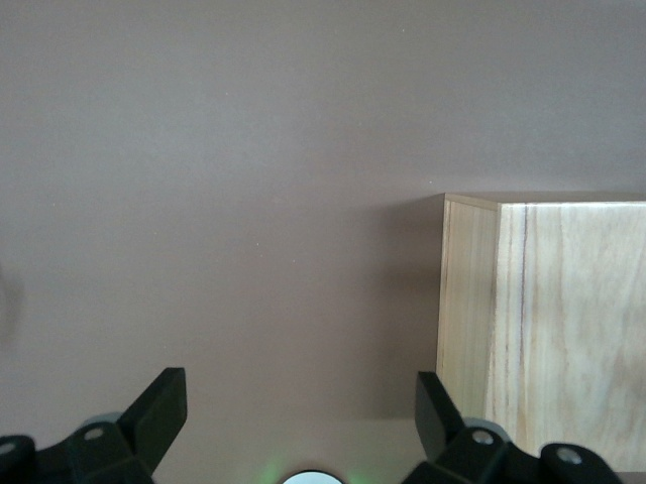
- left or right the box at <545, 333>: right
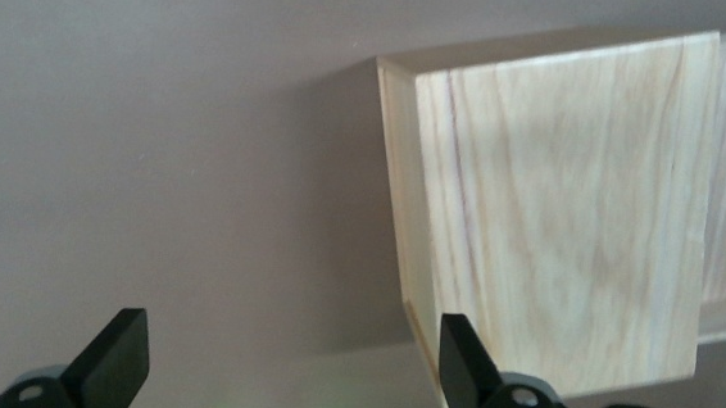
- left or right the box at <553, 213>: right
